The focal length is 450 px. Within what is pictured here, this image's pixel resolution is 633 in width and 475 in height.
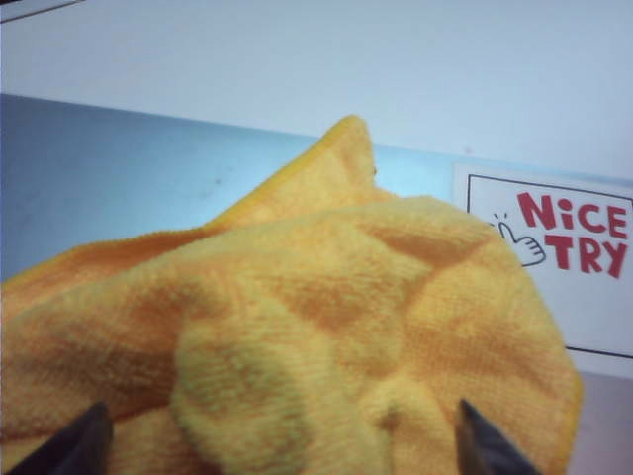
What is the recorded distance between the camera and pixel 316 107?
0.25m

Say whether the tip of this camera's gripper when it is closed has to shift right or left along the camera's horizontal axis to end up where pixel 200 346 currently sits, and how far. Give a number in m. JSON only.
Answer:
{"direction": "left", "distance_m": 0.020}

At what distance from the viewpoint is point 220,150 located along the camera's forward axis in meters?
0.21

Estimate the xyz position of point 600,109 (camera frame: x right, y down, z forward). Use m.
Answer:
(0.159, -0.075, 0.260)

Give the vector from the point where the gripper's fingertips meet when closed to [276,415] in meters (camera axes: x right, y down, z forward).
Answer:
(-0.002, 0.002, 0.008)

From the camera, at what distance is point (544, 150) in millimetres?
244

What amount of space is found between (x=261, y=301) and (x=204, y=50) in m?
0.21

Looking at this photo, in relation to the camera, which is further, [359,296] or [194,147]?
[194,147]

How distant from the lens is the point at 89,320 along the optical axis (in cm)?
11.2

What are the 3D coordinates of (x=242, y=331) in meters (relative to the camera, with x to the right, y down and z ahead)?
(-0.019, 0.022, 0.106)

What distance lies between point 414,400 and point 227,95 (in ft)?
0.63

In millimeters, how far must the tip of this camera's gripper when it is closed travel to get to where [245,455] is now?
14

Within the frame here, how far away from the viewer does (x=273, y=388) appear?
4.09 inches

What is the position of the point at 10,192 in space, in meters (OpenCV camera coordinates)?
(-0.135, -0.020, 0.193)

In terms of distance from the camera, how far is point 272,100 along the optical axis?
0.25 m

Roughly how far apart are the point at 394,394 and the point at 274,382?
0.05 meters

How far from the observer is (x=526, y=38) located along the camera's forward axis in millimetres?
283

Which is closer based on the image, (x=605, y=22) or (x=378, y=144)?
(x=378, y=144)

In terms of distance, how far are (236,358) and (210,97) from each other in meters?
0.18

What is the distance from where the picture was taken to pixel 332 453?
0.341ft

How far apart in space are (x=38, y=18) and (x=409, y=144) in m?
0.24

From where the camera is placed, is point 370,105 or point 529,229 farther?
point 370,105

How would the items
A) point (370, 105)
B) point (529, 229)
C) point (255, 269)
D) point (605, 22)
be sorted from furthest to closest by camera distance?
point (605, 22), point (370, 105), point (529, 229), point (255, 269)

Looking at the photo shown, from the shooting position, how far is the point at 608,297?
0.19 m

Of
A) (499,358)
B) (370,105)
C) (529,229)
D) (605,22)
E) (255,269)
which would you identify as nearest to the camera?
(255,269)

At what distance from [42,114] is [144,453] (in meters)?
0.18
